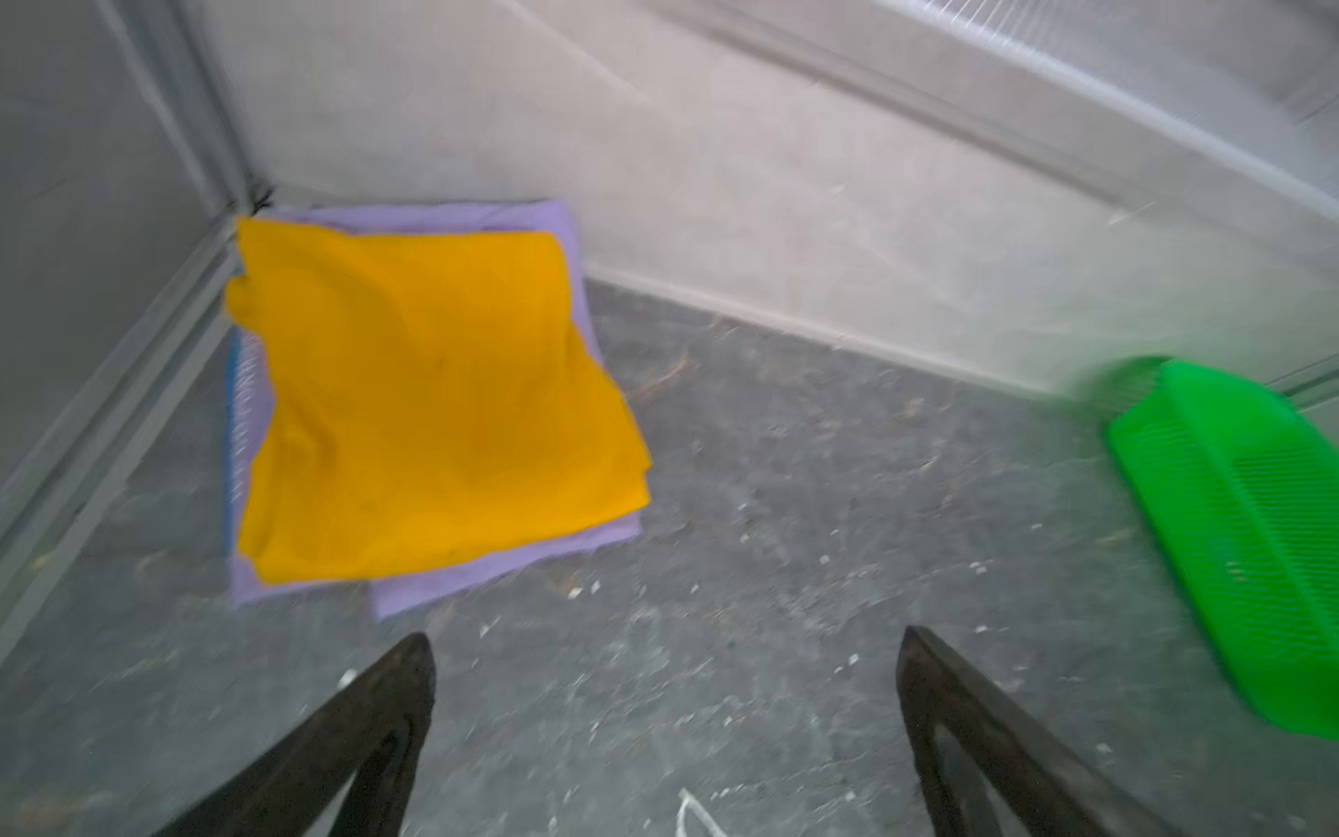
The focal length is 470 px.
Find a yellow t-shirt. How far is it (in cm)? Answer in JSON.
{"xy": [434, 391], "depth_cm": 28.8}
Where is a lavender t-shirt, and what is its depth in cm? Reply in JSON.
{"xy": [475, 571], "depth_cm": 30.0}
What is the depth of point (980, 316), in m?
0.512
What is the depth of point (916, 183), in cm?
39.7
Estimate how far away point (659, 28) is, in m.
0.317
